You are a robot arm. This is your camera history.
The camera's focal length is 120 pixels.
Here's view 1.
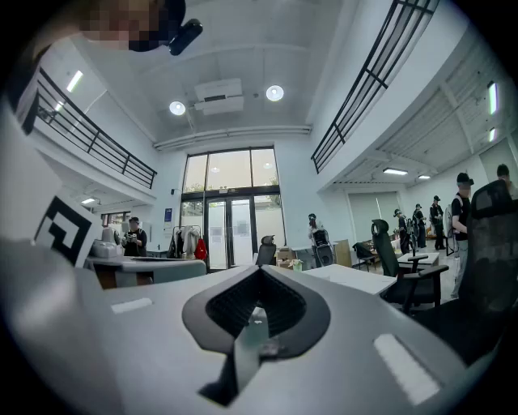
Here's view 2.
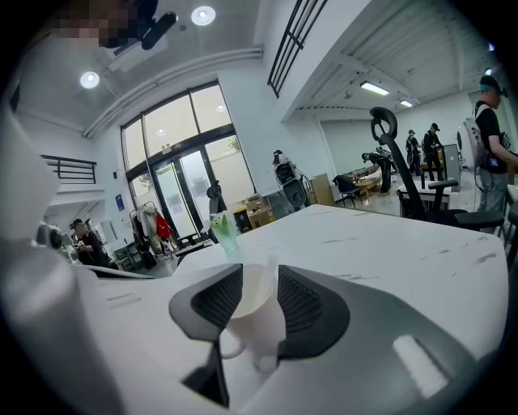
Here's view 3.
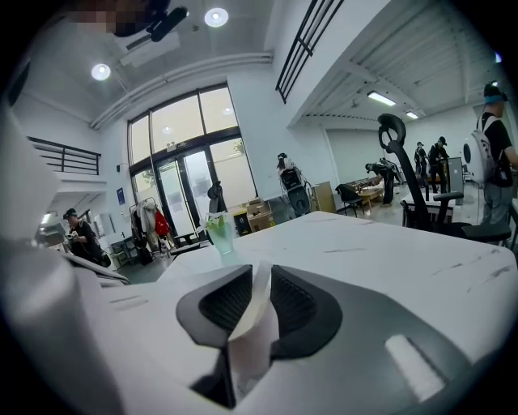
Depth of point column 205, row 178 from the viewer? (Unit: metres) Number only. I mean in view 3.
2.97
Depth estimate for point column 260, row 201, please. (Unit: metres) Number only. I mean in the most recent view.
2.68
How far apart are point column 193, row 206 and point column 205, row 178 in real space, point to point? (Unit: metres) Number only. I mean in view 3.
0.79
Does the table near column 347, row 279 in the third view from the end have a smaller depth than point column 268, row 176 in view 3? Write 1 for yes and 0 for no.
1
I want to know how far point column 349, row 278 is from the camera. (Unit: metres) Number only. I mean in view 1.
0.68
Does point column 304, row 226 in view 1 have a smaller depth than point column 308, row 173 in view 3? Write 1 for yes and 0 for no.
0
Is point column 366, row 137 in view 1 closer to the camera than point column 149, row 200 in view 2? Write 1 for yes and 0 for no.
1
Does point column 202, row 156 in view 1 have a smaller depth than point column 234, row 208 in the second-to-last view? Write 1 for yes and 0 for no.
0
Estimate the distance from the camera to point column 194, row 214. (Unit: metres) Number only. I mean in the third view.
2.98
